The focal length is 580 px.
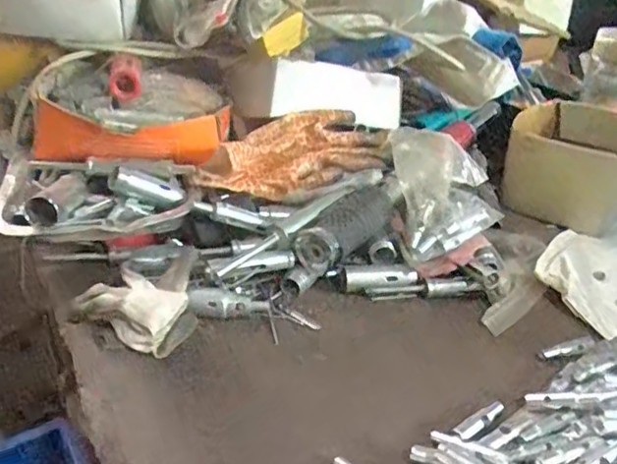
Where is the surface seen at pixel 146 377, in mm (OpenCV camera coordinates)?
(-121, 109, 435)

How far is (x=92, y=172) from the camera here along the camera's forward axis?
542 mm

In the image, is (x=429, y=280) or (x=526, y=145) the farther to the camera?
(x=526, y=145)

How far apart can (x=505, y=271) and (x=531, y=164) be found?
163 mm

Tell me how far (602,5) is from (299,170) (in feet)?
2.86

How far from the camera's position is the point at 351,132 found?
0.63 meters

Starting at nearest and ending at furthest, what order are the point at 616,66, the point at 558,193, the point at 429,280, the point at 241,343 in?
1. the point at 241,343
2. the point at 429,280
3. the point at 558,193
4. the point at 616,66

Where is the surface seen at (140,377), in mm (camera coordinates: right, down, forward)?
(-125, 108, 433)

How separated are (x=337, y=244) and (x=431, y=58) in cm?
28.9

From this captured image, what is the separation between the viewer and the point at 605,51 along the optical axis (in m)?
0.75

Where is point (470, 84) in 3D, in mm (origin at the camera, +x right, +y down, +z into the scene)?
(190, -174, 685)

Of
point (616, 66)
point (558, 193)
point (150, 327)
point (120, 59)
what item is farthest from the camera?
point (616, 66)

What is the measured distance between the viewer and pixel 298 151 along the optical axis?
62.2 centimetres

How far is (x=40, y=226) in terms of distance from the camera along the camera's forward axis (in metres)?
0.48

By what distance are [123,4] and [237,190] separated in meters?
0.28

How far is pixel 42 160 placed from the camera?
56.6cm

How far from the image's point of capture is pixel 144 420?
401mm

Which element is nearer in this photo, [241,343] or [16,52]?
[241,343]

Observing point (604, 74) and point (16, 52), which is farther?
point (604, 74)

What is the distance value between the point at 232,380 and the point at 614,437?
0.27m

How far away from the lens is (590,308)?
53.0 centimetres

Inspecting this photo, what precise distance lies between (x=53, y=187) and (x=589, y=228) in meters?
0.57

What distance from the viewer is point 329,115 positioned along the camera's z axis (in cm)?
63.1
